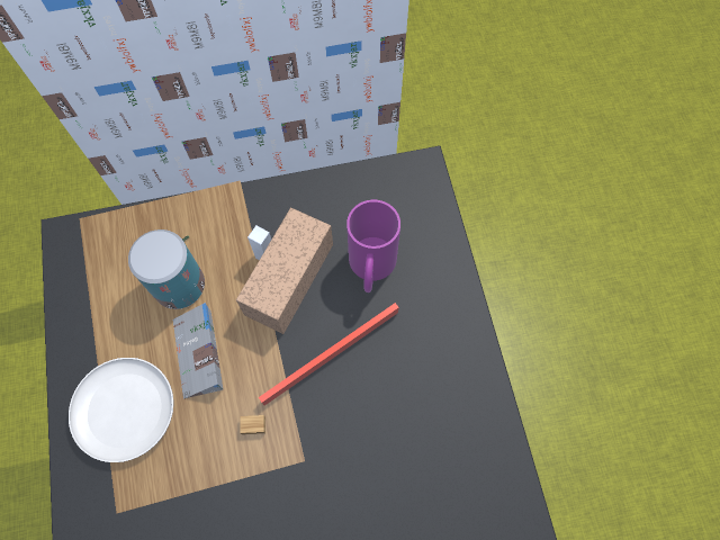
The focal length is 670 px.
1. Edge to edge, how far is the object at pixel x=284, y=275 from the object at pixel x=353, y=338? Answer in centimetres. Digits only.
5.9
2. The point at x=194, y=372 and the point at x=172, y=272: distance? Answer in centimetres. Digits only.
14.2
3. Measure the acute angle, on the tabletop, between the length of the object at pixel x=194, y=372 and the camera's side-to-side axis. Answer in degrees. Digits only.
77
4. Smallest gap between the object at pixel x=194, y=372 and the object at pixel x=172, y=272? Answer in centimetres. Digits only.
1.1
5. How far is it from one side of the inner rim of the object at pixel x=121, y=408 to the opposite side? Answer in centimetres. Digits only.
13.1
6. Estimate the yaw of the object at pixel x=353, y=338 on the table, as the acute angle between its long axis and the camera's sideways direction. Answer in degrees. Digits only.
36
